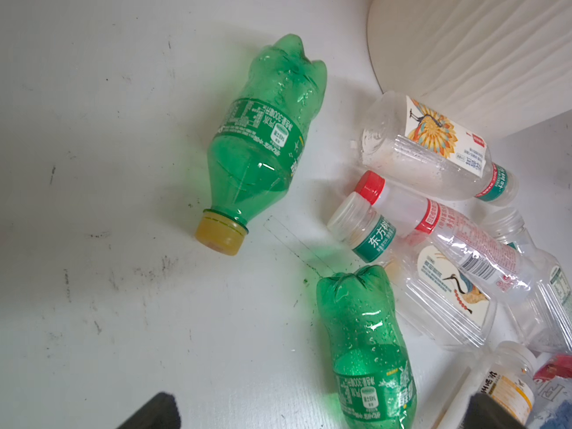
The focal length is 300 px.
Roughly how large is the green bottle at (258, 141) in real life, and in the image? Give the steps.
Actual size ≈ 16.2 cm
Edges: (215, 250), (300, 39)
Size in the image = sqrt((300 - 215)^2 + (250 - 39)^2) = 227 px
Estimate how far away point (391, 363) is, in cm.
21.3
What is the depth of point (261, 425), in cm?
22.4
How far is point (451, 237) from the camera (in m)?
0.276
